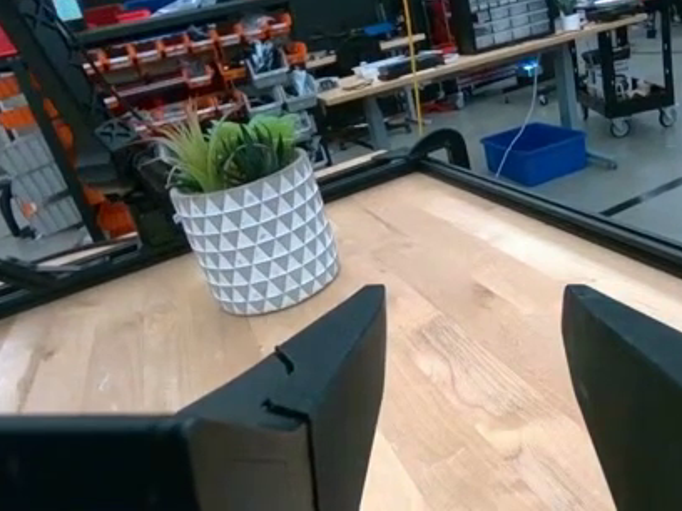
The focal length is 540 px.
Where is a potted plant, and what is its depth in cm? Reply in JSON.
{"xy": [244, 194], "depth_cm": 45.4}
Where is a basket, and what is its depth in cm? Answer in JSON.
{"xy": [545, 157], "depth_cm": 277.8}
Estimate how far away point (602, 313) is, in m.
0.09
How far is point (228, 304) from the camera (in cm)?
50.6
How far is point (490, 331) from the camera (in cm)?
39.9
